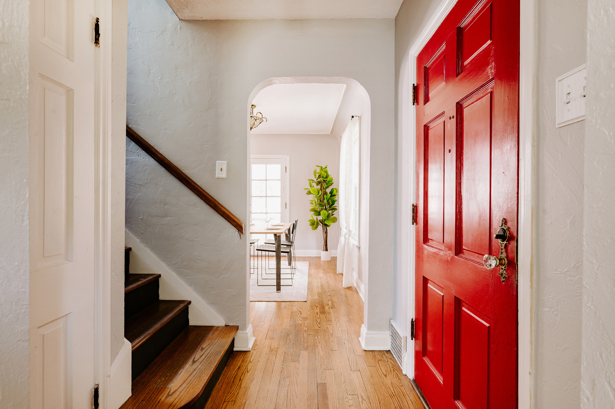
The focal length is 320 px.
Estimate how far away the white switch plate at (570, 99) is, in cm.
80.0
